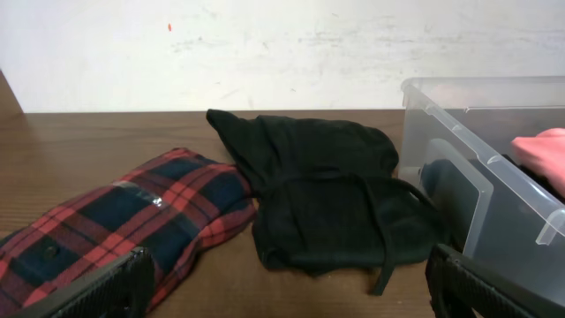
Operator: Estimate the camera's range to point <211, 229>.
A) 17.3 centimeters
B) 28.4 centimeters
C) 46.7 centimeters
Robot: B
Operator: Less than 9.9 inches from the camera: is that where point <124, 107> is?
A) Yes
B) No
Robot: B
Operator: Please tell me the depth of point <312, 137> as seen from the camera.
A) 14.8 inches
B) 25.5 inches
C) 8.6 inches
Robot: A
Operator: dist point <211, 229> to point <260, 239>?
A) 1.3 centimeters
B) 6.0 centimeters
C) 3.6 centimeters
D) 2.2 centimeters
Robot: B
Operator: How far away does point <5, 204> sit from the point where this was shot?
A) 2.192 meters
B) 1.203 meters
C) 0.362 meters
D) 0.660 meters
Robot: C
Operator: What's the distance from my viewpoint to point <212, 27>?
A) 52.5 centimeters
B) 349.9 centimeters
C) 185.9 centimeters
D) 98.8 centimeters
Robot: A
